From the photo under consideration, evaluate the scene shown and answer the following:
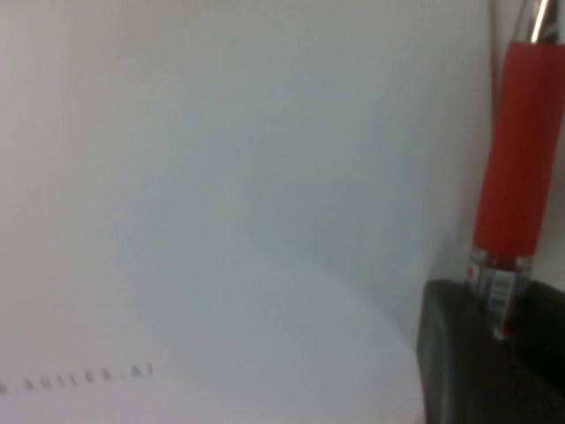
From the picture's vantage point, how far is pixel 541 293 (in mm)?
105

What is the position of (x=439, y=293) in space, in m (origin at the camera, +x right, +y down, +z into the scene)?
(0.032, 0.015, 0.105)

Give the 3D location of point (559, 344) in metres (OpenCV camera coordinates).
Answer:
(0.052, 0.023, 0.098)

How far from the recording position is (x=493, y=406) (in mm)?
65

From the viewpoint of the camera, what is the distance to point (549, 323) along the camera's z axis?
0.332 feet

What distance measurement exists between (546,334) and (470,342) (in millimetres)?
28

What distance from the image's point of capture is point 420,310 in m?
0.127

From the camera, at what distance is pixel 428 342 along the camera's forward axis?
11.1 centimetres

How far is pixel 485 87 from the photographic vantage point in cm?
11.1

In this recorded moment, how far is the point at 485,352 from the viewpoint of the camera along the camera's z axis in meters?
0.081

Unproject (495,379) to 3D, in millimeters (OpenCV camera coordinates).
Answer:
(30, 22, 73)

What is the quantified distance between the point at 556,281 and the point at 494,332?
0.135ft

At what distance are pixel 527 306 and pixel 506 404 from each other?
1.89 inches

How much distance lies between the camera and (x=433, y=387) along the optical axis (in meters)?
0.105

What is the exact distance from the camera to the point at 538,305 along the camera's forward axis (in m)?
0.104
